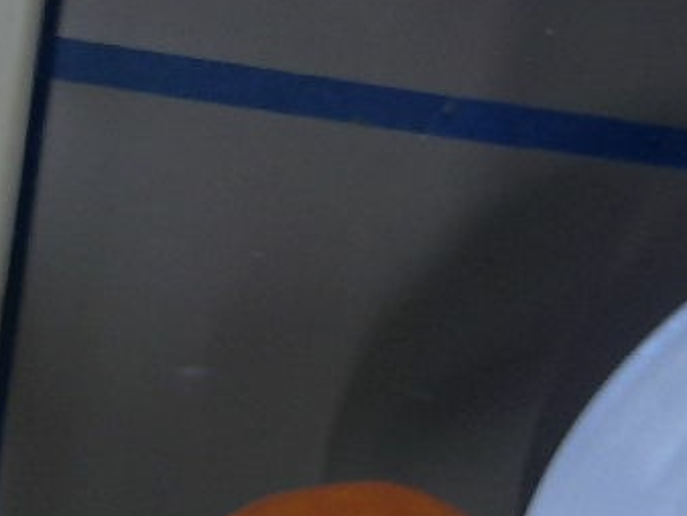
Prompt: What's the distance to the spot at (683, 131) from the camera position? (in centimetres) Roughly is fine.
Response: I'd estimate 24 centimetres.

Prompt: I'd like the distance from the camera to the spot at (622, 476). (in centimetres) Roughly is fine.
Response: Roughly 22 centimetres.

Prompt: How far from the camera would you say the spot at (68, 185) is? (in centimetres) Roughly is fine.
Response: 22 centimetres, roughly.

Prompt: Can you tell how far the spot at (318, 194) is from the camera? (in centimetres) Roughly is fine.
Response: I'd estimate 23 centimetres.

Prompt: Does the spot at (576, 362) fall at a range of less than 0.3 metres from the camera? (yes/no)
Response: yes

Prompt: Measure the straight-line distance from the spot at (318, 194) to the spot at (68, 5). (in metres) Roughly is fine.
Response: ~0.07 metres

